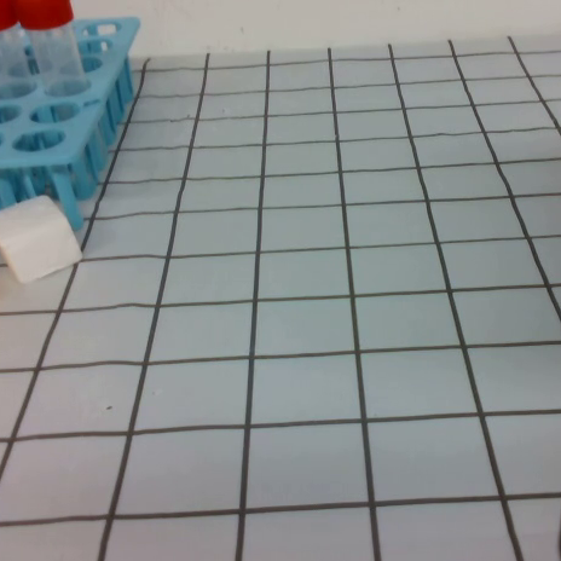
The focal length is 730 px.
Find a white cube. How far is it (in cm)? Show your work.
Pixel: (33, 235)
Edge pixels: (19, 203), (48, 273)
Size in pixels = √((48 − 19)² + (273 − 203)²) = 76 px
True size ≈ 3.7 cm
Distance = focal length × true size ÷ size in pixels = 730 × 3.7 ÷ 76 = 35.5 cm
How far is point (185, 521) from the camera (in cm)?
26.6
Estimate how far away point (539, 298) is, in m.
0.352
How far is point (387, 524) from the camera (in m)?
0.264
